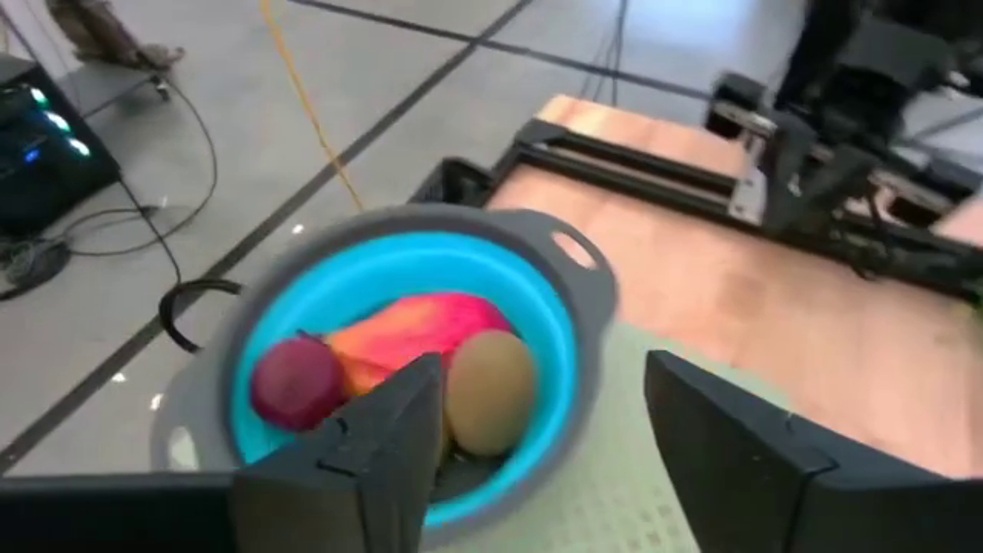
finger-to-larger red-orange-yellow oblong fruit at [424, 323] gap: 18.8 cm
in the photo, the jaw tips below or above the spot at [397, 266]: below
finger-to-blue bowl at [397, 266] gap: 23.0 cm
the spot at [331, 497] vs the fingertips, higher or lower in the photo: lower
